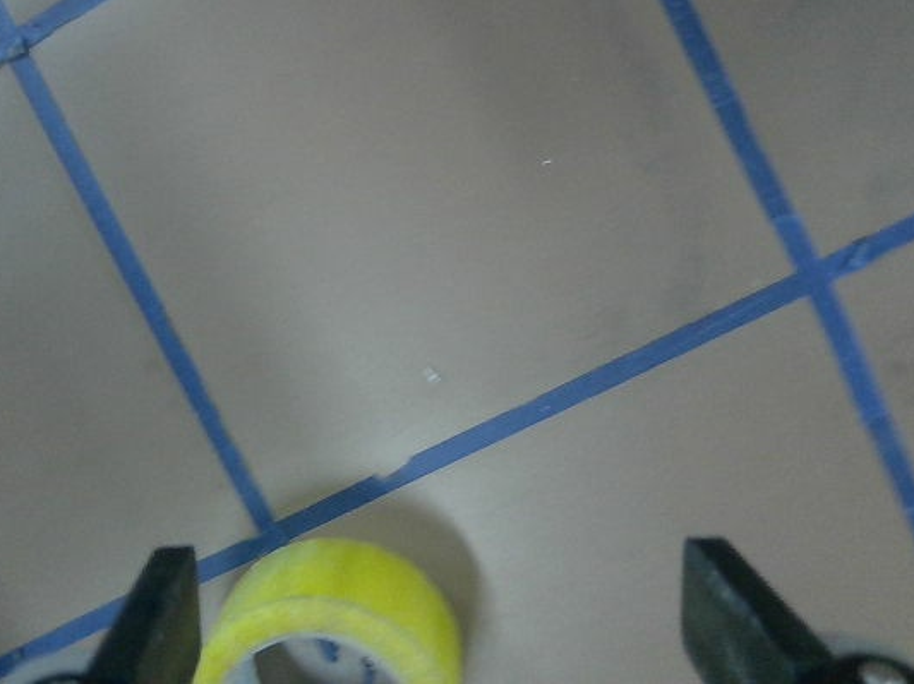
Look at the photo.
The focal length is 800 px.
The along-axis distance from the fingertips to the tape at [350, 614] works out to 0.127 m.
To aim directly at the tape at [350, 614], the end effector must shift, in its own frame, down.
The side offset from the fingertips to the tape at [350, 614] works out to 0.022 m left.
